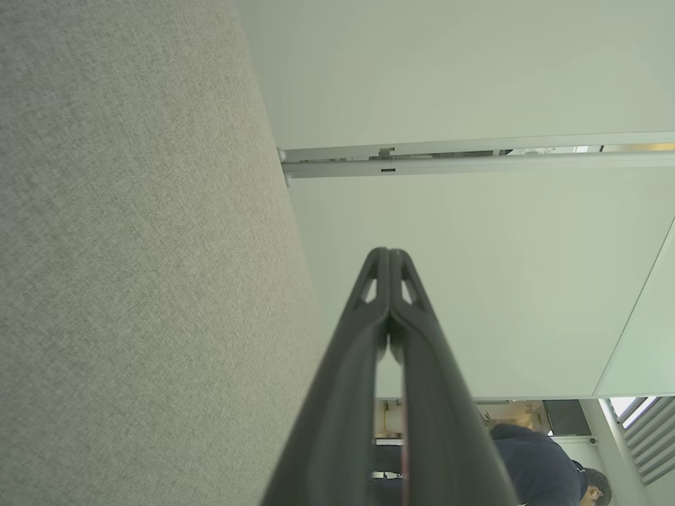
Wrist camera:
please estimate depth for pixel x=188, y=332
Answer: About 245 millimeters.
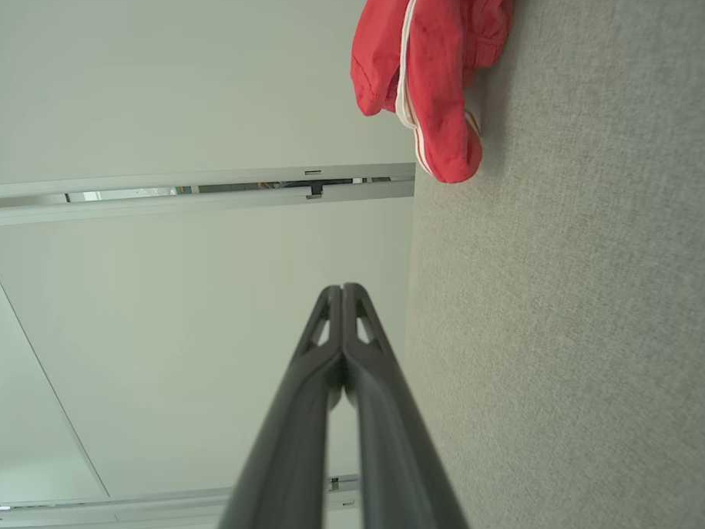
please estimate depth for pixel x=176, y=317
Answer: About 907 millimeters.
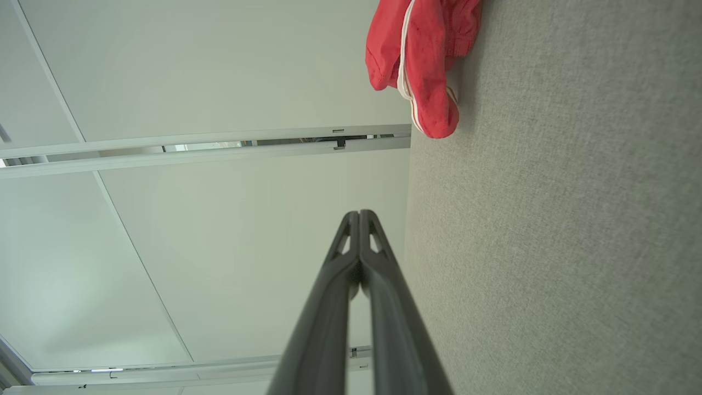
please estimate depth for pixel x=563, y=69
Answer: About 151 millimeters.
